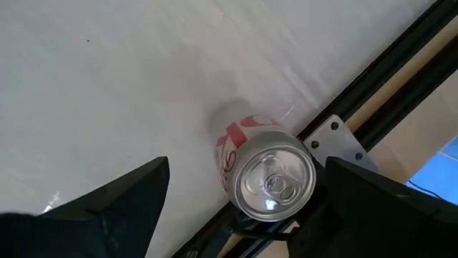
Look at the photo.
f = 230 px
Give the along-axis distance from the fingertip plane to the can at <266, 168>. 4.5 cm
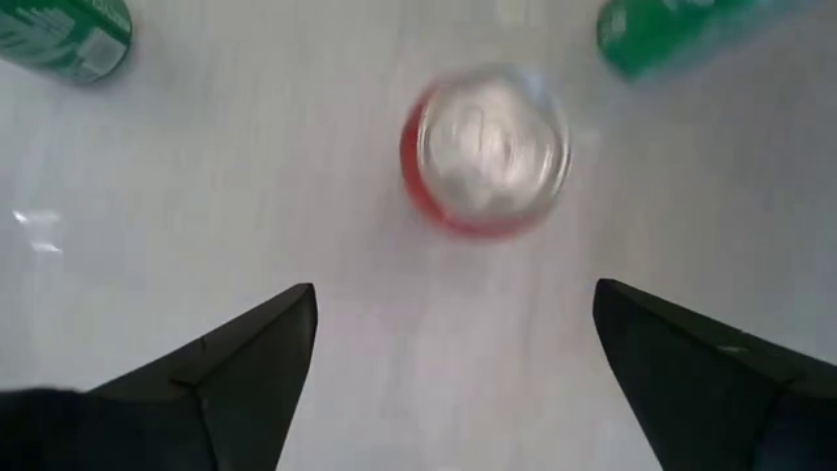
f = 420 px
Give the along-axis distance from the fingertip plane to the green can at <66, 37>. 13.4 cm
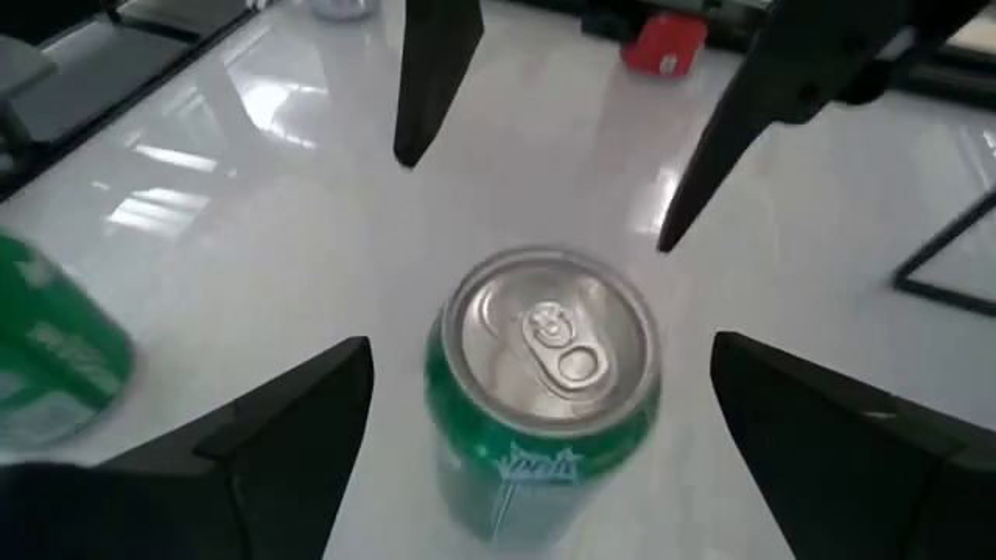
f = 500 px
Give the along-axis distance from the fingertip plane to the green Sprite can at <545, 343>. 1.6 cm
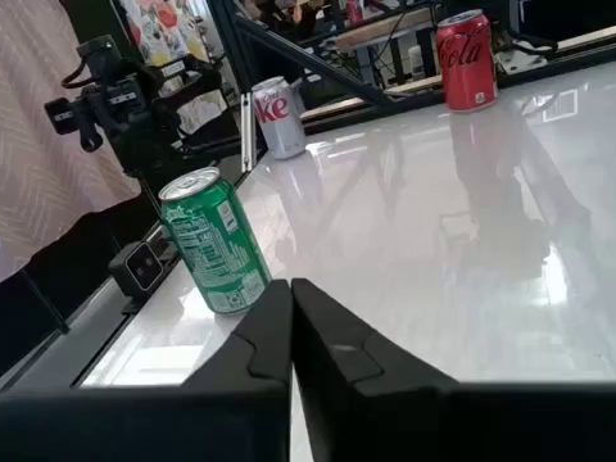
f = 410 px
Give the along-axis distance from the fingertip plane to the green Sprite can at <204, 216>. 21.3 cm
